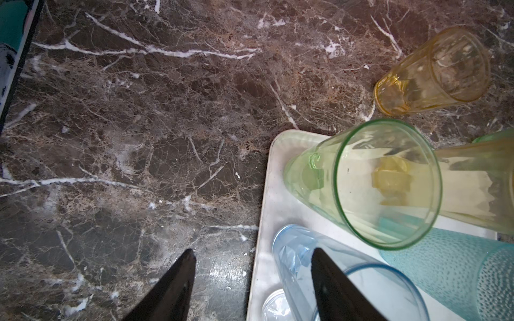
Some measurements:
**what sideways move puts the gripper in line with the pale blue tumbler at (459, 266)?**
Laterally, the pale blue tumbler at (459, 266) lies away from the gripper tips by 19.6 centimeters to the right.

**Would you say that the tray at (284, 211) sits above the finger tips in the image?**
Yes.

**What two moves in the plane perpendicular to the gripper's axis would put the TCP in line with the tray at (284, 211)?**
The alignment correction needed for the tray at (284, 211) in the end effector's frame is 4.8 centimeters to the right and 9.1 centimeters down.

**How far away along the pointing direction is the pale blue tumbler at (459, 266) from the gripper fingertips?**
The gripper's remaining advance to be level with the pale blue tumbler at (459, 266) is 4.4 centimeters.

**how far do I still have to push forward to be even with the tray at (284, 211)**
The remaining forward travel before the fingers are even with the tray at (284, 211) is 13.1 centimeters.

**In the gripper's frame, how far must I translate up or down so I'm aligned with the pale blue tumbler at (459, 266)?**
The up/down move of the end effector in its own frame that lines it up with the pale blue tumbler at (459, 266) is 7.6 centimeters down.

